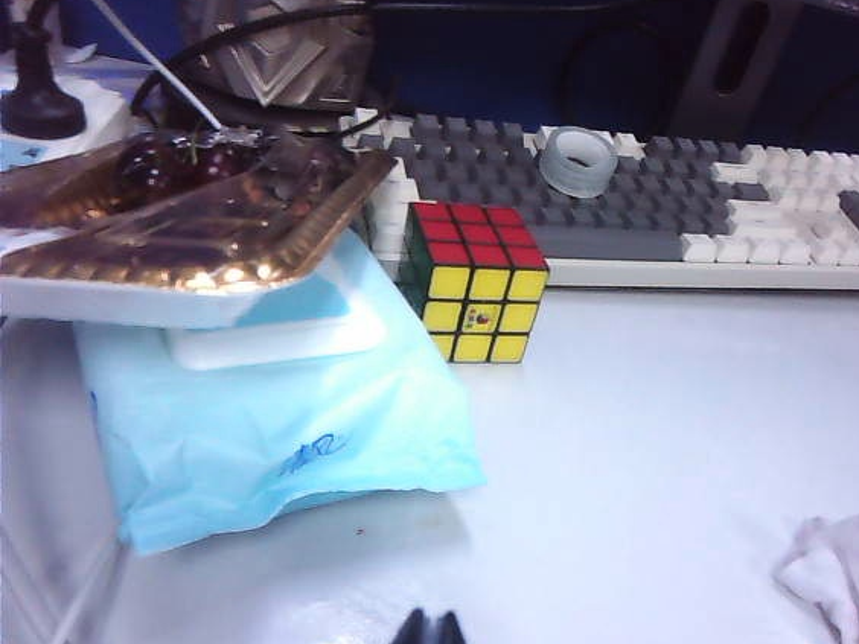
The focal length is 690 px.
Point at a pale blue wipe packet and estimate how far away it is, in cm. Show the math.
Location: (210, 452)
Opposite edges: (98, 432), (437, 352)
Apparent span = sqrt((437 - 98)^2 + (432 - 352)^2) = 348 px
True span ≈ 11.6 cm
Distance = focal length * true span / apparent span = 690 * 11.6 / 348 = 23.0 cm
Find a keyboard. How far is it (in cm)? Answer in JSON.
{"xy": [692, 212], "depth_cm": 45.6}
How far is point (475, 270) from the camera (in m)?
0.313
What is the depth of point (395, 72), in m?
0.560
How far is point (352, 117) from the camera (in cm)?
45.5
